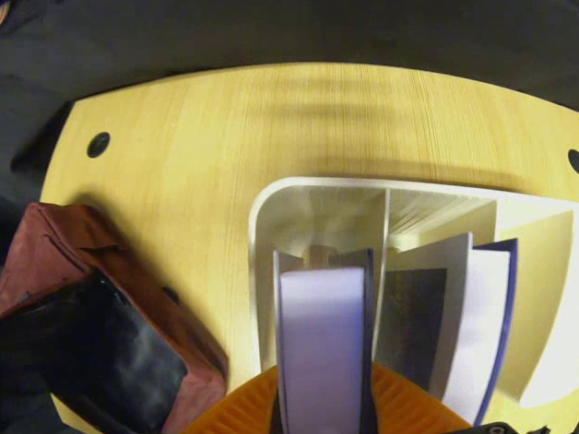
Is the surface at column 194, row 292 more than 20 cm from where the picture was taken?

Yep

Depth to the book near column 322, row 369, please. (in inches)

~4.1 in

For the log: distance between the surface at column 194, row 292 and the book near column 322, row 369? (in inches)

~11.2 in

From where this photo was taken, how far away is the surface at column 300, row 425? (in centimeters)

~9.4 cm

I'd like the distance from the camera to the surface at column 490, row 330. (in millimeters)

~109 mm

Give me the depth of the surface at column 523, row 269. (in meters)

~0.215 m

